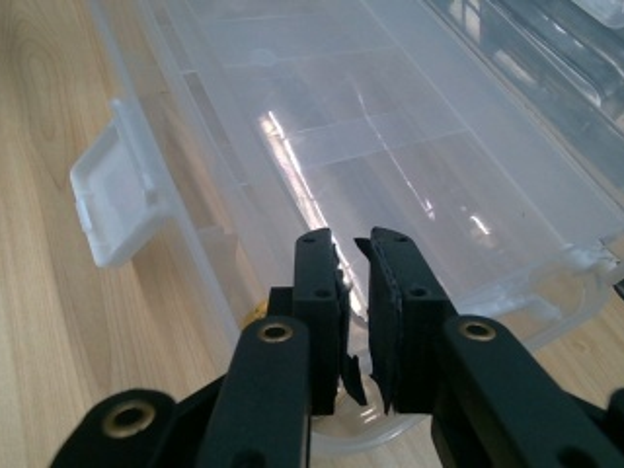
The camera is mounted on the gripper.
Input: how far is the point at (141, 332) from the latch at pixel (114, 205) in real life
[1] 78 mm
[2] 55 mm
Output: [1] 78 mm
Input: Please tell me the depth of the latch at pixel (114, 205) as seen from the camera.
[1] 117 mm
[2] 212 mm
Output: [2] 212 mm
Input: For this image, determine the depth of the point at (104, 418).
[1] 27 mm
[2] 56 mm
Output: [2] 56 mm
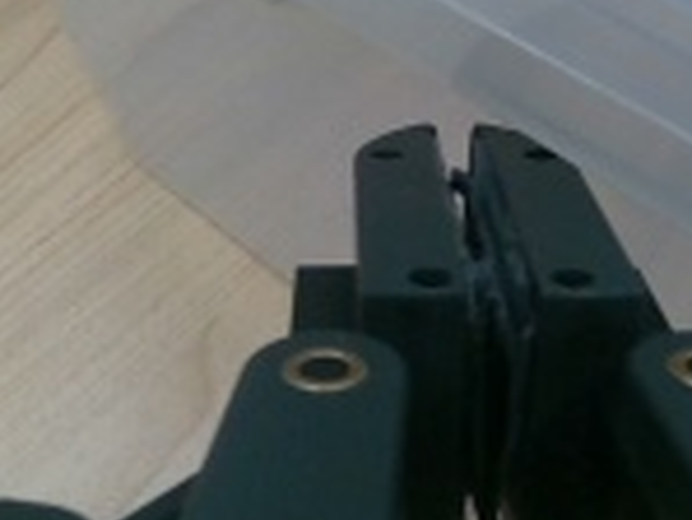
Input: how far is the point at (178, 420) from the point at (118, 253) in real life
[1] 4 mm
[2] 19 mm
[3] 39 mm
[4] 9 mm
Output: [3] 39 mm
Input: Please tell me the depth of the point at (178, 420) as seen from the camera.
[1] 101 mm
[2] 178 mm
Output: [2] 178 mm
Input: For this image, determine the depth of the point at (211, 127).
[1] 179 mm
[2] 289 mm
Output: [1] 179 mm
